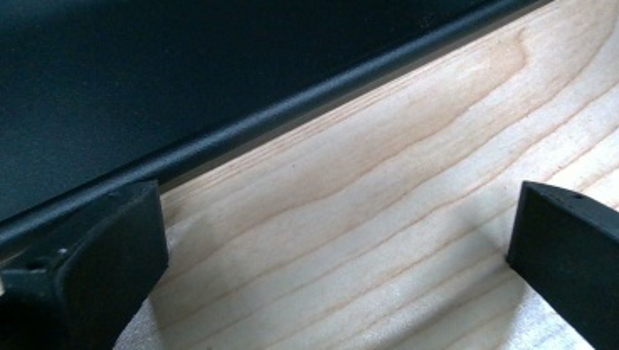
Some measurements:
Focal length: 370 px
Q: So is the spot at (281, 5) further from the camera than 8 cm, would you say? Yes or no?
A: Yes.
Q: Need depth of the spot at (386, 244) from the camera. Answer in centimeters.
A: About 12.4 cm.
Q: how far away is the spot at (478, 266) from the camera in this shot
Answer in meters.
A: About 0.123 m.
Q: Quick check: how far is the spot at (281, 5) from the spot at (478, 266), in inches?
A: About 4.5 in.
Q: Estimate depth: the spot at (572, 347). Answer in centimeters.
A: About 11.7 cm.
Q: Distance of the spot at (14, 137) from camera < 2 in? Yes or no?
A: No.
